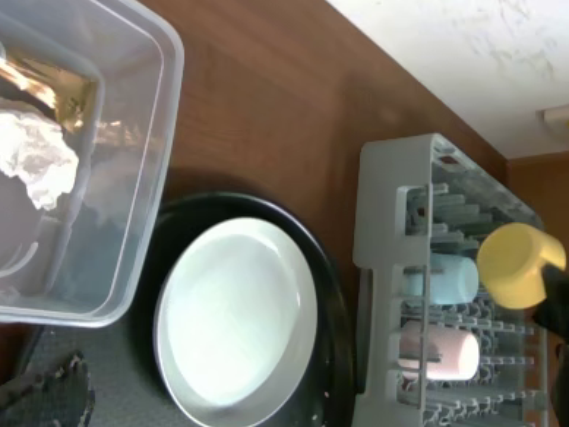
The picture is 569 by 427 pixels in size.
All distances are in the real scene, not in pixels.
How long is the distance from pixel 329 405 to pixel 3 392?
1.648 feet

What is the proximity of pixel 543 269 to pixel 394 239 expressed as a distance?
20.0cm

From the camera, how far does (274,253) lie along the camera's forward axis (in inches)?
19.15

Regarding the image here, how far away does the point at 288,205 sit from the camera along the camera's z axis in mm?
524

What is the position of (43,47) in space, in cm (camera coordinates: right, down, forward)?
(-15.7, -10.9, 32.2)

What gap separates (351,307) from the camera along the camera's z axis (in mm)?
582

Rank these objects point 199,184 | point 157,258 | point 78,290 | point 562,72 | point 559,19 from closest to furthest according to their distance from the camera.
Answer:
point 78,290
point 157,258
point 199,184
point 559,19
point 562,72

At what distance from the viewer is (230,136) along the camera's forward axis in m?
0.47

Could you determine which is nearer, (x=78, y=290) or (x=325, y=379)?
(x=78, y=290)

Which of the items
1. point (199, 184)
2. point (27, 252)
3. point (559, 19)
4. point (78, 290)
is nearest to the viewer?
point (78, 290)

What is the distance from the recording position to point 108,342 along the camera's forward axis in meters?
0.37

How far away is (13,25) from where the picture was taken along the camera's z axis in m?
0.31

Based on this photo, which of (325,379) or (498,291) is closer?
(325,379)

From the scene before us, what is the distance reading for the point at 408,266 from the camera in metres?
0.55

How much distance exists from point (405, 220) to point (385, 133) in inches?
6.71

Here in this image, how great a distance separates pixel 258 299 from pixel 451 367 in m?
0.26

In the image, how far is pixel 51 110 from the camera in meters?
0.32

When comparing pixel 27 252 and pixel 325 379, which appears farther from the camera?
pixel 325 379

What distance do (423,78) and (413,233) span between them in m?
0.33

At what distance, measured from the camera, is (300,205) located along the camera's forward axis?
0.54 meters

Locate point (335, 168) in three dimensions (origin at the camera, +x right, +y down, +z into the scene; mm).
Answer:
(65, -56, 590)

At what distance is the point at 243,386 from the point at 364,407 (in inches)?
6.47

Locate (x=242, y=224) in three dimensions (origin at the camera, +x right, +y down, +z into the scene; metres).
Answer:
(-0.038, 0.010, 0.446)
